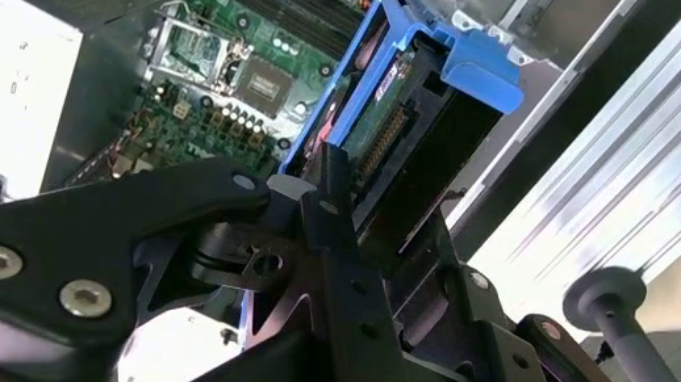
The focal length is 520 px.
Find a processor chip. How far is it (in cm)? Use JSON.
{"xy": [264, 85], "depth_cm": 43.1}
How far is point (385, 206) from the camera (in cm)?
14.5
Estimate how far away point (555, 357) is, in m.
0.11
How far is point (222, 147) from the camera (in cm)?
46.4
